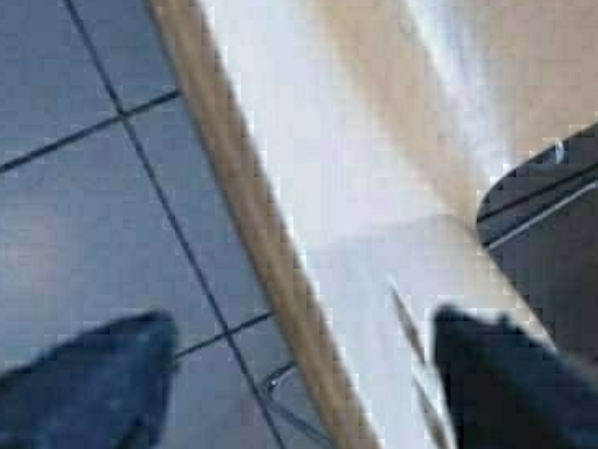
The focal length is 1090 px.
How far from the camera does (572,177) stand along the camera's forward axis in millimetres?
1247

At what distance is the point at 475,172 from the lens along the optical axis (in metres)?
0.70

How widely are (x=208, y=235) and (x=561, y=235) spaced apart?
16.68 inches

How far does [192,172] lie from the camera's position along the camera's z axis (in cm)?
112.2

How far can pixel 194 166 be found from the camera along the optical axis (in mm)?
1117

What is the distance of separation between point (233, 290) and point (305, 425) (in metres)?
0.22

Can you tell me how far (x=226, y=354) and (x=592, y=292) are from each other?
0.46 m

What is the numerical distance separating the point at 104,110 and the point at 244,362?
1.155 ft

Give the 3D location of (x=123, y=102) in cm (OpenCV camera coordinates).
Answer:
(-17.0, -11.8, 107.1)

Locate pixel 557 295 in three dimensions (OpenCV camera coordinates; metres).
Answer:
(0.316, 0.087, 1.320)

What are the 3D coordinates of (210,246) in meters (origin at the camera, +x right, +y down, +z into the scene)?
(-0.095, 0.024, 1.170)

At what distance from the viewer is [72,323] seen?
1175mm

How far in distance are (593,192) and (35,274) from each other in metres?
0.64

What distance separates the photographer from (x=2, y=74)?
103.0 centimetres

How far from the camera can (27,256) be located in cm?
112.8

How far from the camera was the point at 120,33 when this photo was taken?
3.397 feet

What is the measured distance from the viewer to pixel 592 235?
51.01 inches

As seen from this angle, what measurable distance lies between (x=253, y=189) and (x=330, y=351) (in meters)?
0.03
